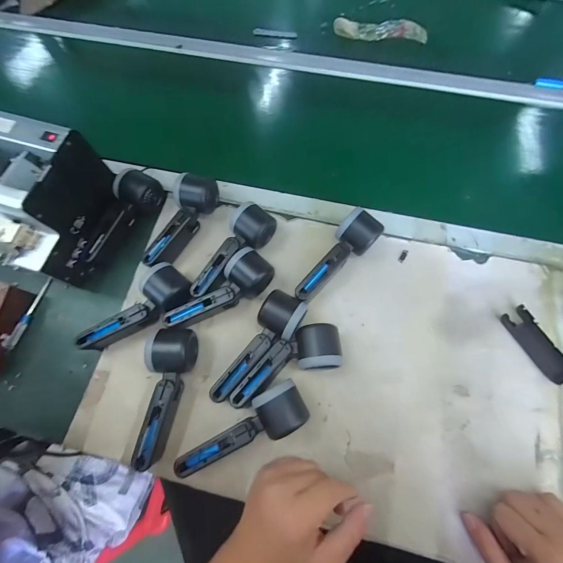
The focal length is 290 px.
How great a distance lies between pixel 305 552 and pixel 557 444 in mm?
348

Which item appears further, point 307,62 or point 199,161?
point 199,161

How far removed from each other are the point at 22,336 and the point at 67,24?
685mm

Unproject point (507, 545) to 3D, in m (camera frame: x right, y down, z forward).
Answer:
(0.249, 0.292, 0.318)

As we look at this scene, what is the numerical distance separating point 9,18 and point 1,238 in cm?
68.3

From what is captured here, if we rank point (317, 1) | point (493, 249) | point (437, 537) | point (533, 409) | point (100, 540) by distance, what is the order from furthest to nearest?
point (317, 1), point (100, 540), point (493, 249), point (533, 409), point (437, 537)

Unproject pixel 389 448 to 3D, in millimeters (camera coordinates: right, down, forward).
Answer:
(138, 214, 369)

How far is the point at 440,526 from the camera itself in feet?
1.103

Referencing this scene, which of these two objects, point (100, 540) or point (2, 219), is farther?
point (100, 540)

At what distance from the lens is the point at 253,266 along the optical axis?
1.334ft

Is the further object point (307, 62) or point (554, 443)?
point (307, 62)

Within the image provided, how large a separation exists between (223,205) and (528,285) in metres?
0.478

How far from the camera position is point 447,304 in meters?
0.427

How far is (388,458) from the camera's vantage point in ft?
1.197

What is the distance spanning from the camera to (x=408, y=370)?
39.6 centimetres

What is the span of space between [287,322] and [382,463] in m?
0.213

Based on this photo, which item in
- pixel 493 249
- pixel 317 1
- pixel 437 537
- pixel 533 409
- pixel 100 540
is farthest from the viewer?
pixel 317 1

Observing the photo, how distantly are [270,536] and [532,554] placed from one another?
0.271 m

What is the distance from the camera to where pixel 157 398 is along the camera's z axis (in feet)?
1.170

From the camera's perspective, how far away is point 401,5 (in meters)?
0.689

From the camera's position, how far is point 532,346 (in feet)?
1.292

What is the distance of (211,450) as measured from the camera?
0.343m

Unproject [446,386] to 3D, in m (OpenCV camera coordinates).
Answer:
(0.220, 0.141, 0.384)
